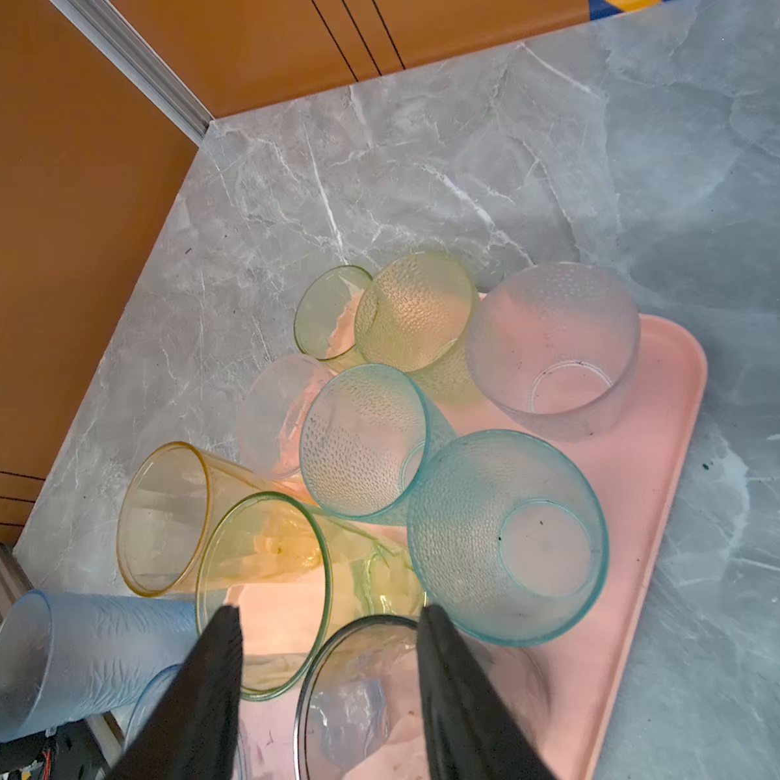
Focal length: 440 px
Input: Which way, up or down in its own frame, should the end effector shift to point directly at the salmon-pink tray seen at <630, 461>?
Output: down
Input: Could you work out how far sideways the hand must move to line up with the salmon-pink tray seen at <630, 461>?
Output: right: 17.1cm
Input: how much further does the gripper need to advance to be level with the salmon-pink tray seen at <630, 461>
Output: approx. 14.9cm
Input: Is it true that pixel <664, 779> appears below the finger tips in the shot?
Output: yes
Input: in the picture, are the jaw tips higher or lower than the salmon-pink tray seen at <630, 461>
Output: lower
